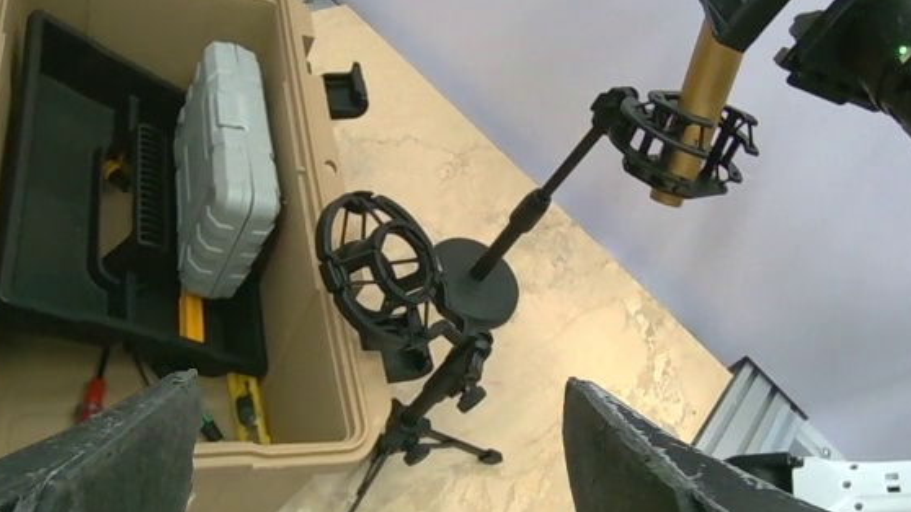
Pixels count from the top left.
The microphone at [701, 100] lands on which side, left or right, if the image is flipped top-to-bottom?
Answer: Right
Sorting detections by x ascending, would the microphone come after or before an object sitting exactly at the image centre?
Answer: After
